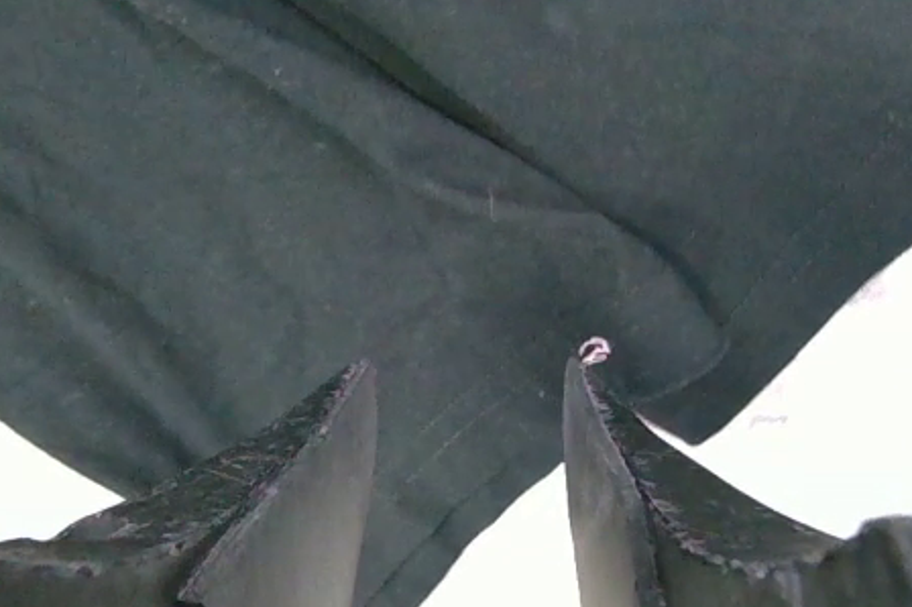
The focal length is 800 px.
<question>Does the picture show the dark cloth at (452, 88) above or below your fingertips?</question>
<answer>above</answer>
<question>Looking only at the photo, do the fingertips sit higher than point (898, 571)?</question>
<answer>yes</answer>
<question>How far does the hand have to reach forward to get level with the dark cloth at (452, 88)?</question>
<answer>4.8 centimetres</answer>
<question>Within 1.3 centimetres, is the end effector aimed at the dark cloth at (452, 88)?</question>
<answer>no</answer>
